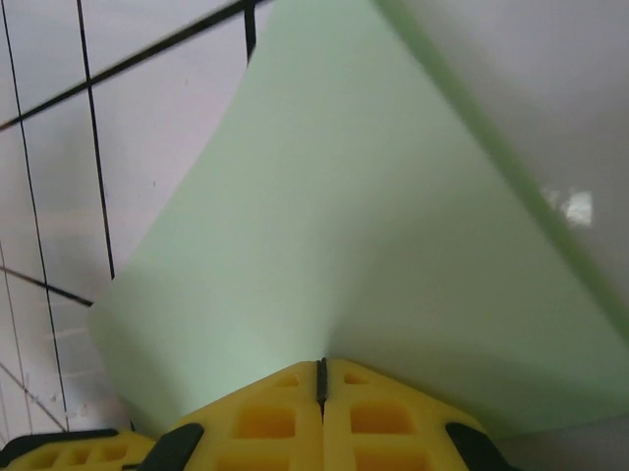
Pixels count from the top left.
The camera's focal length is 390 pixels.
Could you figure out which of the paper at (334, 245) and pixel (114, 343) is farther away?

Pixel (114, 343).

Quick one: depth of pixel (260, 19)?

Approximately 9.3 cm.

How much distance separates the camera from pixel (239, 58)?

Approximately 10.0 cm.

